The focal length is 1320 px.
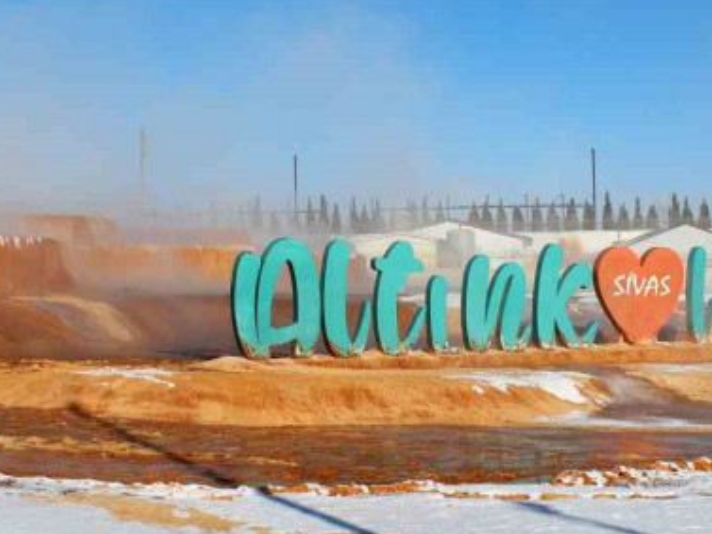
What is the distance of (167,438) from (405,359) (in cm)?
940

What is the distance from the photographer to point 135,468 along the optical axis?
1906 cm

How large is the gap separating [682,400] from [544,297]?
489 centimetres

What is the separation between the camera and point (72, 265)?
5398 cm

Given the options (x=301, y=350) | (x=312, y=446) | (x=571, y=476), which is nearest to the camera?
(x=571, y=476)

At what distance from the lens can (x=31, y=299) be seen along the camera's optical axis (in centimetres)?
4228

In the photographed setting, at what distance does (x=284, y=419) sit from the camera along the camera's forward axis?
2557cm

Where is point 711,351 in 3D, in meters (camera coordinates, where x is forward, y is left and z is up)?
(36.89, -9.77, -2.35)

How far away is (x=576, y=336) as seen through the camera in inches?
1367

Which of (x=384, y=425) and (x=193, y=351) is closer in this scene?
(x=384, y=425)

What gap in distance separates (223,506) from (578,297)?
39.7m

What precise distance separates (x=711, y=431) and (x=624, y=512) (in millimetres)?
11637

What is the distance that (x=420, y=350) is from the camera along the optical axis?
32.8m

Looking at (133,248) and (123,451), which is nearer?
(123,451)

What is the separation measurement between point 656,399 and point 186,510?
59.2 feet

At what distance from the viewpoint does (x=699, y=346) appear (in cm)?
3665

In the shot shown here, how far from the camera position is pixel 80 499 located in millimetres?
14717

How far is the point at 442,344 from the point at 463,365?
2.30ft

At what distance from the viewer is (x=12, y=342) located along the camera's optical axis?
3670 cm

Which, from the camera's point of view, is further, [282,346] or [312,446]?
[282,346]

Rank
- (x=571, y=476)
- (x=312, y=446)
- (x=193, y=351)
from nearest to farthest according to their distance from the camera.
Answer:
(x=571, y=476) < (x=312, y=446) < (x=193, y=351)

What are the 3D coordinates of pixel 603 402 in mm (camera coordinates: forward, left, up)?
(29060, -5385, -2972)

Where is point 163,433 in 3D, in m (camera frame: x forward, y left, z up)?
(23.42, 3.45, -2.97)
